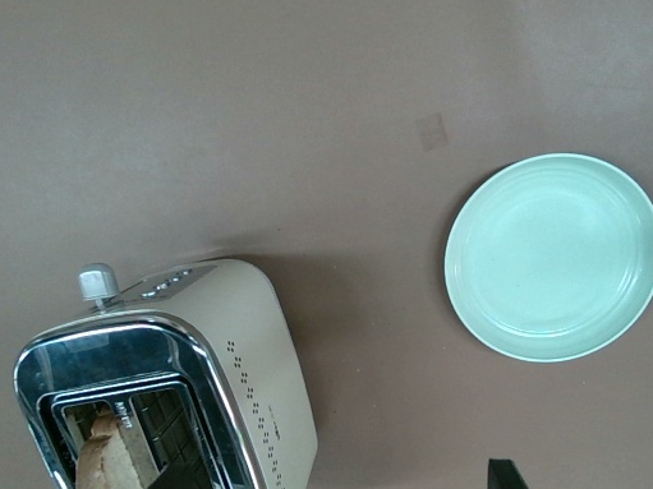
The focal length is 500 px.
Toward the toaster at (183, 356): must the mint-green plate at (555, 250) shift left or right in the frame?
Left
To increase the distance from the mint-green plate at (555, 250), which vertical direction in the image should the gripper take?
Down
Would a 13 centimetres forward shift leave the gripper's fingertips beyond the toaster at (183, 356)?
No
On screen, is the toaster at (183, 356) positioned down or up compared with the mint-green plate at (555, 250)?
Down
